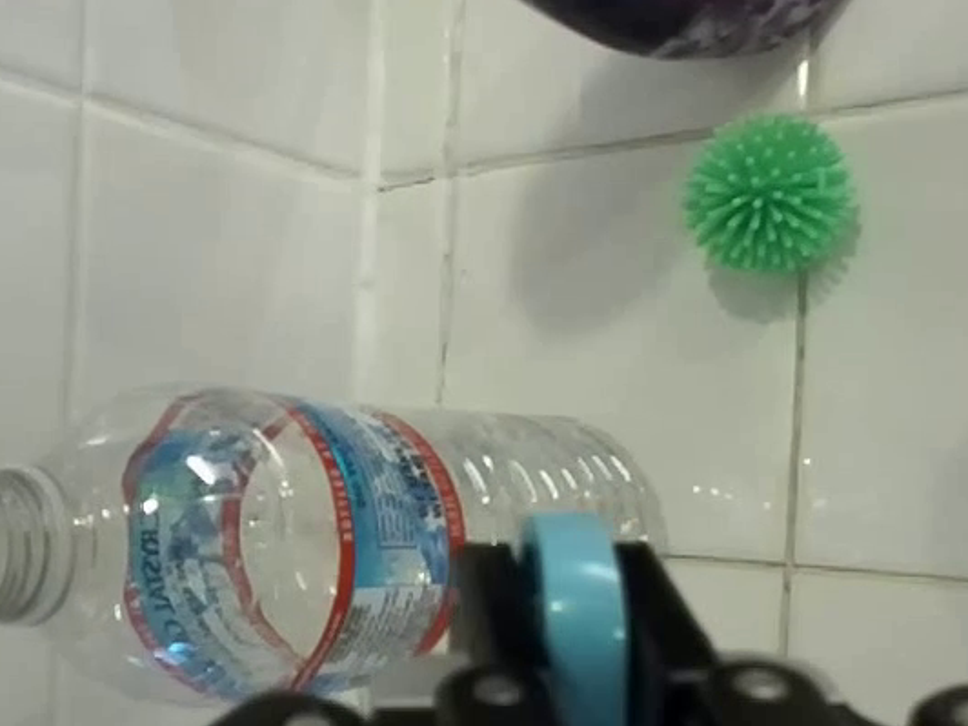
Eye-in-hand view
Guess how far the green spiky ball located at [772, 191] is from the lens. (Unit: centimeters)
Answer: 31.0 centimeters
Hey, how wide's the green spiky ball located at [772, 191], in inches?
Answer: 1.5 inches
